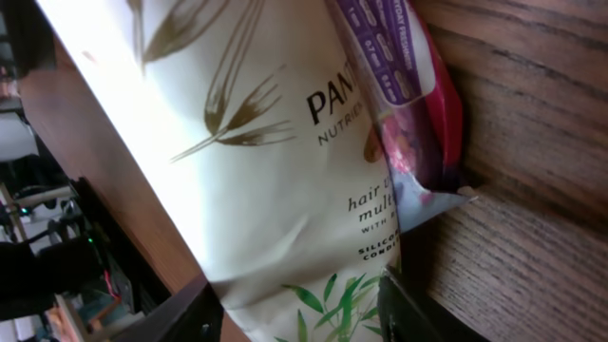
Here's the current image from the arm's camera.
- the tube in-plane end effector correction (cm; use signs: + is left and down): [1, -4]
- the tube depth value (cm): 7
